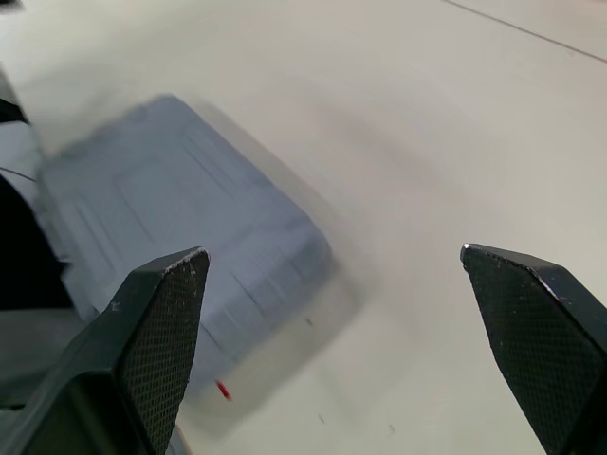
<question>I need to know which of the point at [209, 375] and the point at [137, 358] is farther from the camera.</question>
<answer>The point at [209, 375].</answer>
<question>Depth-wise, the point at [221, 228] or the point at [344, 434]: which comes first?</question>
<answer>The point at [344, 434].</answer>
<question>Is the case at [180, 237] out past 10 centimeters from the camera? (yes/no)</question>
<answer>Yes.</answer>
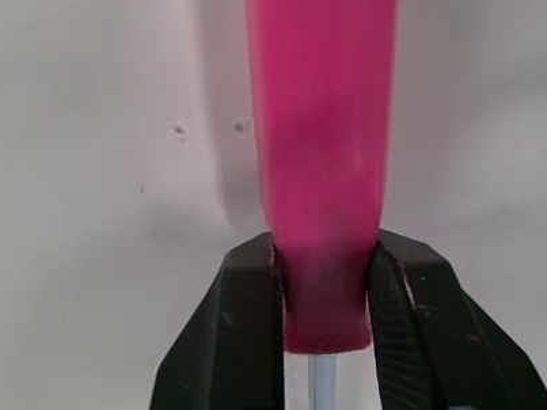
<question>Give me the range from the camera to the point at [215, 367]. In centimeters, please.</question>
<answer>Roughly 6.4 centimeters.</answer>
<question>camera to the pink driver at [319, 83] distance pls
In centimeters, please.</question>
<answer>Roughly 7.3 centimeters.</answer>
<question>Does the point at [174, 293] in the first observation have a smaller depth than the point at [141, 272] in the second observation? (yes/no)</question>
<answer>Yes.</answer>
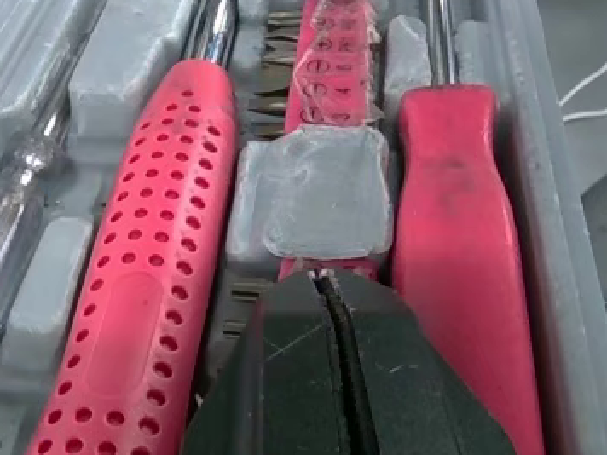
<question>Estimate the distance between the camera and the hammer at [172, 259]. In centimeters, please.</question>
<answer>Roughly 10.6 centimeters.</answer>
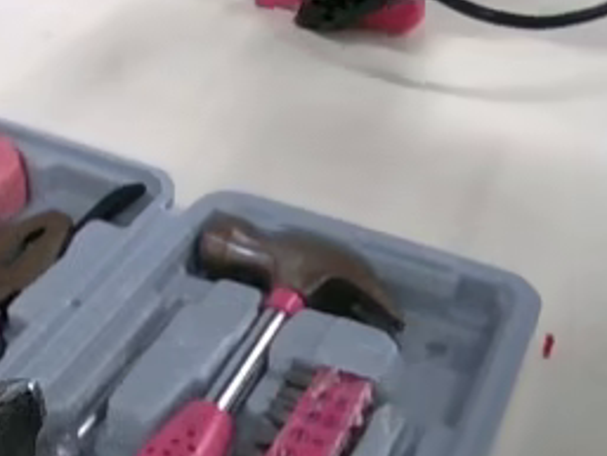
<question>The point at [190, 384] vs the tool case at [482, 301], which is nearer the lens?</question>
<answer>The point at [190, 384].</answer>
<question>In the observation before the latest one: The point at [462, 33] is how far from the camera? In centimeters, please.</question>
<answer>Roughly 16.0 centimeters.</answer>
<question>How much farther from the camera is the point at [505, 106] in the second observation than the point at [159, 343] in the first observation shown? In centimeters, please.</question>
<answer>2.2 centimeters.</answer>
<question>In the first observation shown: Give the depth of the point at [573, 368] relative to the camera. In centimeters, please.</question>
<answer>Roughly 6.1 centimeters.</answer>
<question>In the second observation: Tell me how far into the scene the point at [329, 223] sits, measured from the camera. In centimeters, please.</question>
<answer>Roughly 8.4 centimeters.</answer>
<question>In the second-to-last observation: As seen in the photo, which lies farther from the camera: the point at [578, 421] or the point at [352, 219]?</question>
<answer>The point at [352, 219].</answer>
